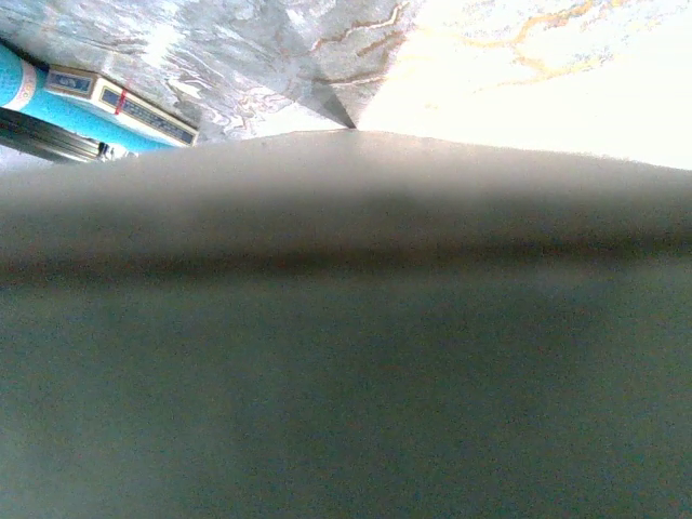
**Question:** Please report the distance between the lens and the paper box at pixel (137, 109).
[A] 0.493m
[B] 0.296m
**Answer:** [B]

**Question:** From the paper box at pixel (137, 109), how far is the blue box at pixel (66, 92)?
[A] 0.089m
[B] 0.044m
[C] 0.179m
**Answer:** [B]

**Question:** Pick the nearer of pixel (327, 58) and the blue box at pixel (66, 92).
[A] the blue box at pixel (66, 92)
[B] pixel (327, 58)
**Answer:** [B]

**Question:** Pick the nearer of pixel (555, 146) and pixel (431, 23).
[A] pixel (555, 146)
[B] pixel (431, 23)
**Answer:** [B]

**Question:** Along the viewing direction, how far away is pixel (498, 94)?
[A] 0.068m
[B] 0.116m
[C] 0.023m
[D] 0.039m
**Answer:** [B]

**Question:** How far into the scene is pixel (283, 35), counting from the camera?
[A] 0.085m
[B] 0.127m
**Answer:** [B]

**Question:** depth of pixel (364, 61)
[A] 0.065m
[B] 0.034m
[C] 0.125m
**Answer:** [C]

